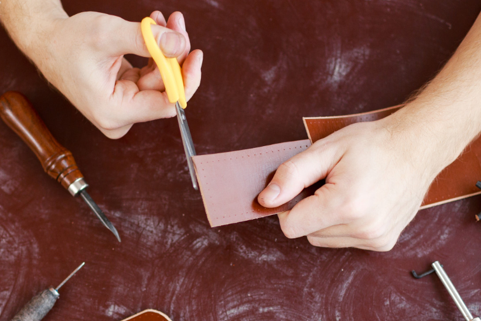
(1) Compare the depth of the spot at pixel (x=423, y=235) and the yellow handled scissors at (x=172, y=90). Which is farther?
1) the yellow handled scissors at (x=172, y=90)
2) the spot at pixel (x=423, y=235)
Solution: 2
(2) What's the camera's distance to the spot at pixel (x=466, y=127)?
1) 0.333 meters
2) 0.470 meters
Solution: 2
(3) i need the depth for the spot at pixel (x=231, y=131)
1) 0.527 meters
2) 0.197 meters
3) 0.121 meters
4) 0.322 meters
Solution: 1
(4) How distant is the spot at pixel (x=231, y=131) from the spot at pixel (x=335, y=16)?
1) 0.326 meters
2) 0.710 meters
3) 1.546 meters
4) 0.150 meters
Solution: 4
